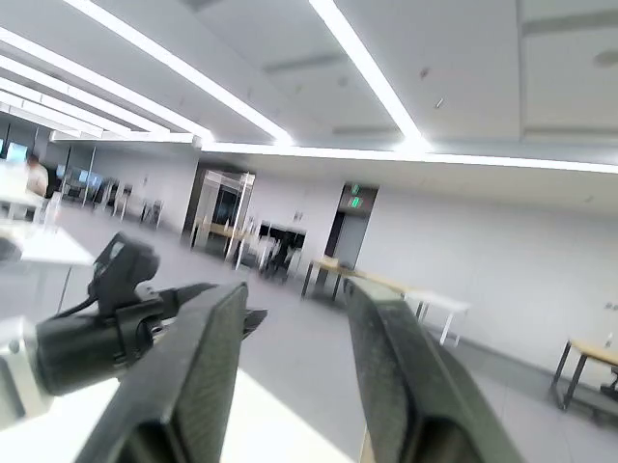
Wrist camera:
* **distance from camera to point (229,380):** 3.2 in
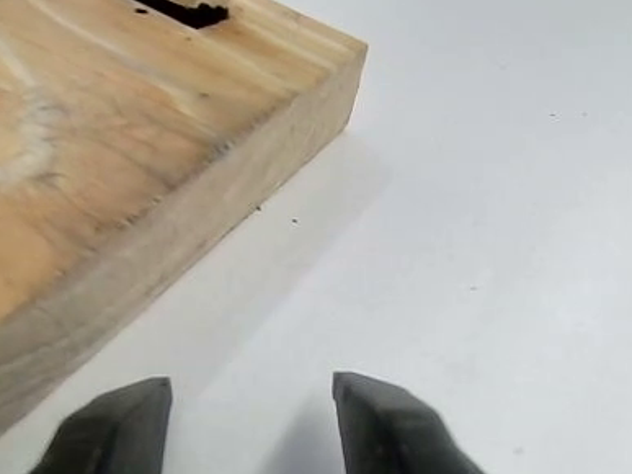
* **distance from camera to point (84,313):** 3.9 in
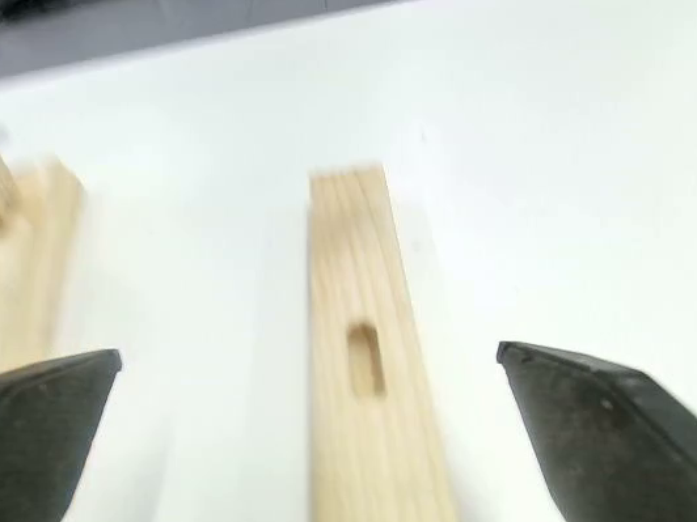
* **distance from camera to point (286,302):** 7.1 in
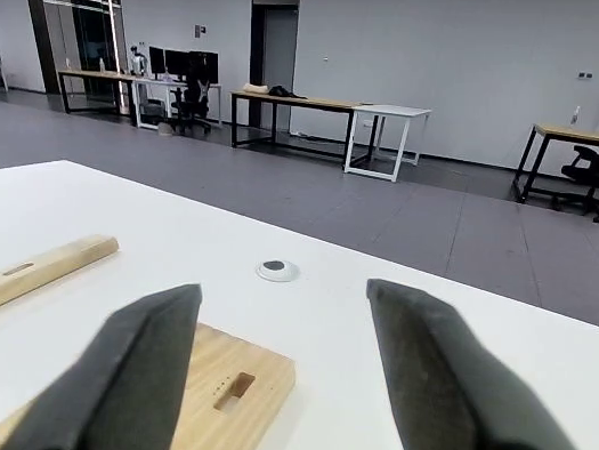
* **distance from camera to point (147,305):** 3.0 in
